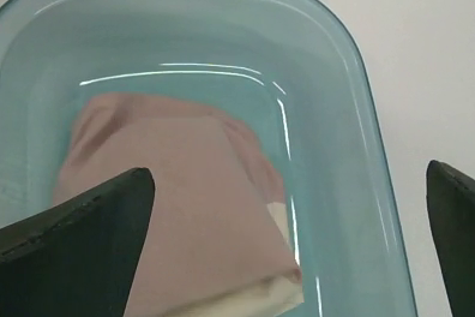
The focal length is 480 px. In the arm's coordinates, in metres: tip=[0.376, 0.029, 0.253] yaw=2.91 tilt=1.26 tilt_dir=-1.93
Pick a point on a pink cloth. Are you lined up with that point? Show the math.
Pink cloth: pixel (215, 241)
Going straight down, the gripper lands at: (199, 233)
Offset right in the image ~ 0.009 m
Offset up in the image ~ -0.005 m
Image right, in the arm's axes = (cos(yaw), sin(yaw)) = (cos(2.91), sin(2.91)) = (-0.973, 0.230)
Image up, in the arm's axes = (-sin(yaw), cos(yaw)) = (-0.230, -0.973)
Move = offset right * image right + offset up * image up = 0.009 * (-0.973, 0.230) + (-0.005) * (-0.230, -0.973) = (-0.008, 0.007) m
Target = tip + move = (0.376, 0.029) + (-0.008, 0.007) = (0.368, 0.036) m
Distance to move = sqrt((-0.008)**2 + 0.007**2) = 0.011 m
Lined up (within 0.02 m)? 0.011 < 0.02, so yes
